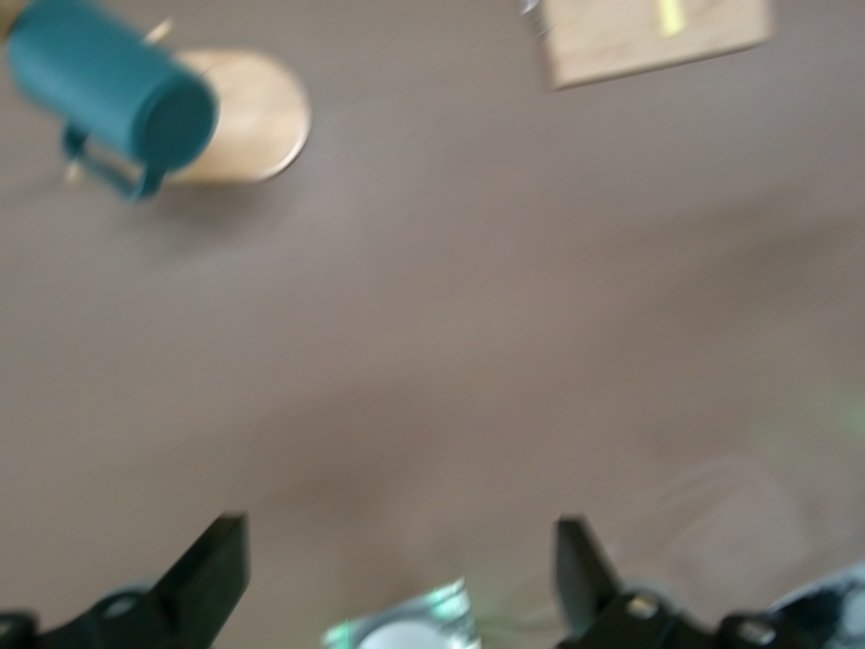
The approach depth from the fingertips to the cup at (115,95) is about 0.192 m.
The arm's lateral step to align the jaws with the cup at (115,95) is 0.200 m left.
